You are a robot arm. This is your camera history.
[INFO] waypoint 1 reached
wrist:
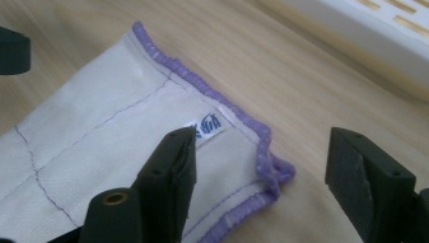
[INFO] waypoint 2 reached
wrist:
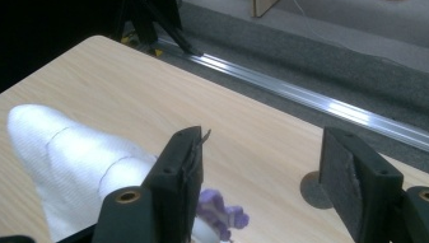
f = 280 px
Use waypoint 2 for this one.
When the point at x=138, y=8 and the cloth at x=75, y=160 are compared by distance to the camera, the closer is the cloth at x=75, y=160.
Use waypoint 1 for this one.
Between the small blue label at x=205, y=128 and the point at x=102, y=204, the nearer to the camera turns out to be the point at x=102, y=204.
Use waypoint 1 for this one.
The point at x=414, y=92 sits 130mm from the camera.
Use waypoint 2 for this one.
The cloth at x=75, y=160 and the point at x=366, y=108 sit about 1263mm from each other.
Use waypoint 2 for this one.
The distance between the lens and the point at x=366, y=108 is 1168mm.
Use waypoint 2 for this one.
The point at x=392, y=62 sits 1320mm from the camera.
